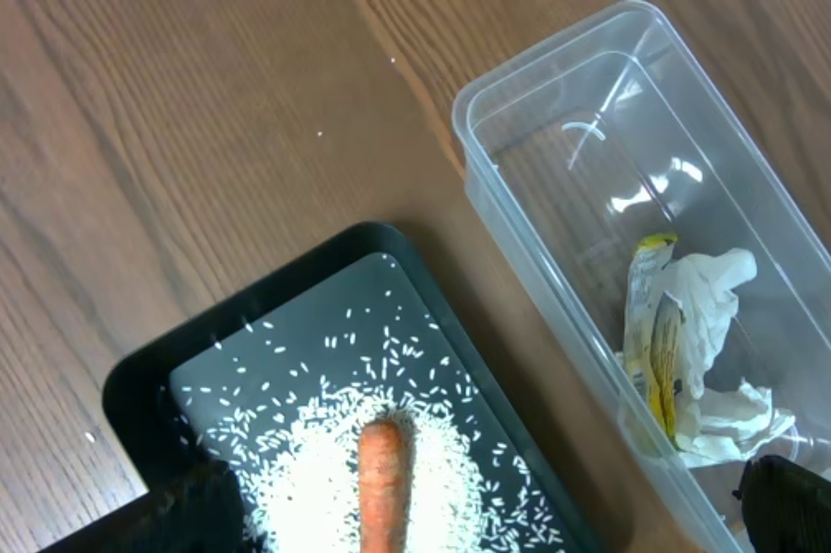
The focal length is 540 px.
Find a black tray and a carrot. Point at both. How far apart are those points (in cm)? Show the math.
Black tray: at (156, 418), depth: about 31.9 cm
Carrot: at (382, 472), depth: about 31.1 cm
Difference in the image plane: about 14.1 cm
Depth difference = 31.9 - 31.1 = 0.8 cm
Total distance = sqrt(difference in the image plane^2 + depth difference^2) = sqrt(14.1^2 + 0.8^2) = 14.1 cm
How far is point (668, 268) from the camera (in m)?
0.32
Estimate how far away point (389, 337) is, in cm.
34.3
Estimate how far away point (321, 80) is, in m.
0.36
